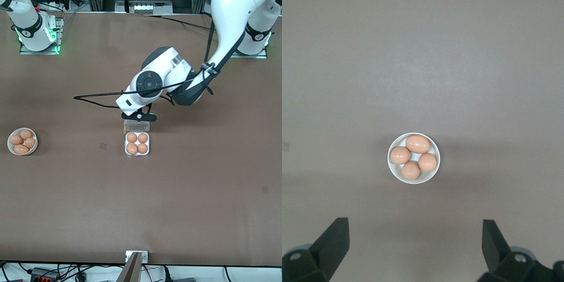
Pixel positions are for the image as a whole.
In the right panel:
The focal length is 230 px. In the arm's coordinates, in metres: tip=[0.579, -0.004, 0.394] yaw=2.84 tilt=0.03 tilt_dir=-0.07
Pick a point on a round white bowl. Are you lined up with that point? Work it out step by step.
Round white bowl: pixel (414, 157)
Spot straight below the gripper: (431, 147)
Offset right in the picture ≈ -0.041 m
Offset up in the picture ≈ -0.026 m
Picture right, in the arm's axes = (cos(yaw), sin(yaw)) = (cos(2.84), sin(2.84)) = (-0.955, 0.297)
Picture up, in the arm's axes = (-sin(yaw), cos(yaw)) = (-0.297, -0.955)
Move = offset right · picture right + offset up · picture up = -0.041 · (-0.955, 0.297) + (-0.026) · (-0.297, -0.955) = (0.047, 0.013) m
Target = tip + move = (0.579, -0.004) + (0.047, 0.013) = (0.626, 0.009) m
Length of the move = √(0.047² + 0.013²) = 0.049 m
Lined up (within 0.02 m)? 0.049 ≥ 0.02, so no
